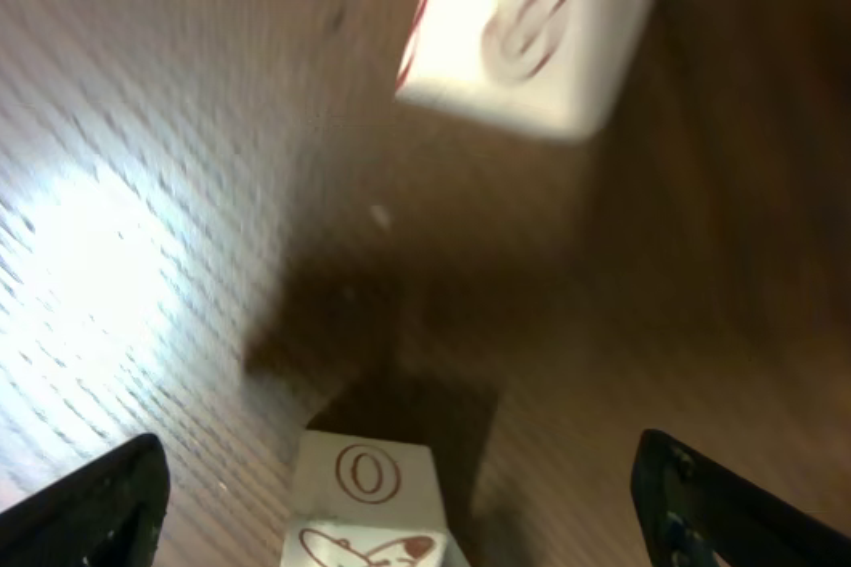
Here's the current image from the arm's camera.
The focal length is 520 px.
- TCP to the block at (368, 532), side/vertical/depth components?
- 0.004 metres to the left, 0.011 metres down and 0.003 metres back
